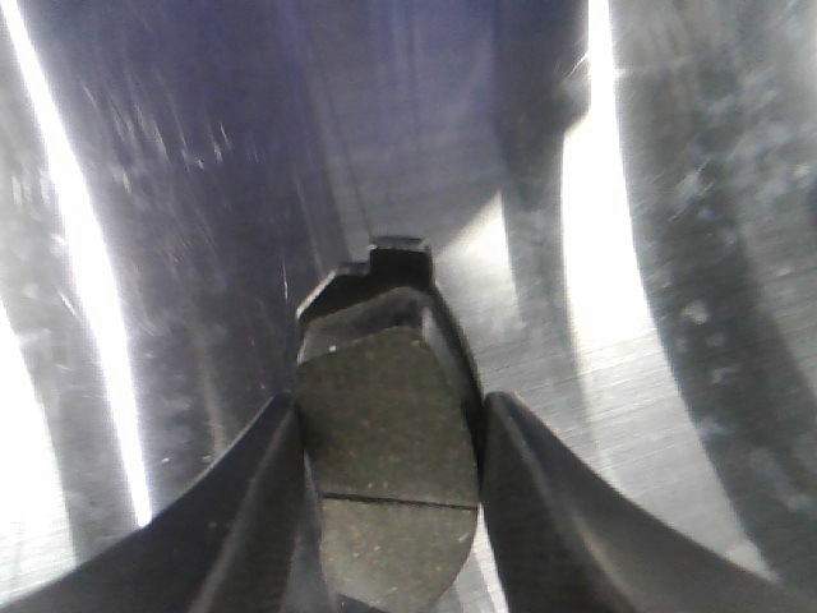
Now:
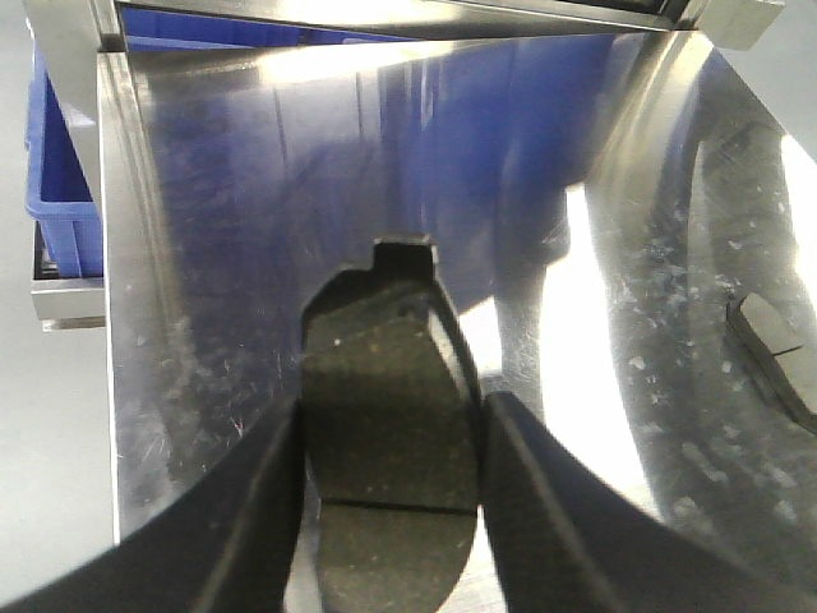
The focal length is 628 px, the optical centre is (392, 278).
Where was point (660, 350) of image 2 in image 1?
[730, 290]
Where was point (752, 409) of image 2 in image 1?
out of view
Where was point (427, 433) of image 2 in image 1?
moved
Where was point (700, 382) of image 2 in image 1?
[789, 343]
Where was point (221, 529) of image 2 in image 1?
on the gripper
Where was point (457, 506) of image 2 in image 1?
moved
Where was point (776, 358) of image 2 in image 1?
out of view
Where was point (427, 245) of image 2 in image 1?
moved
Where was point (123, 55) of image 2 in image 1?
out of view
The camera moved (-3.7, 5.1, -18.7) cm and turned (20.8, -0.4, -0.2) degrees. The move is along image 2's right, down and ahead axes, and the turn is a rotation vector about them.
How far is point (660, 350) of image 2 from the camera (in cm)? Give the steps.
In image 1: (730, 290)
Lens distortion: small
With the camera's turn undone = (730, 290) rotated by (-20.8, 0.4, 0.2) degrees = (762, 532)
Disparity in y = 532 - 350 = 182 px
Pixels from centre = 532 - 278 = 254 px
Depth = (focal length · move down - pixels from centre · move ahead) / disparity = (628 · 5.1 - 254 · (-18.7)) / 182 = (3202.8 - (-4749.8)) / 182 = 7952.6 / 182 = 43.7 cm
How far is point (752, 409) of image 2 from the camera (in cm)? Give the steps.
In image 1: out of view, so can't triangulate
Estimated depth ≈ 41.7 cm
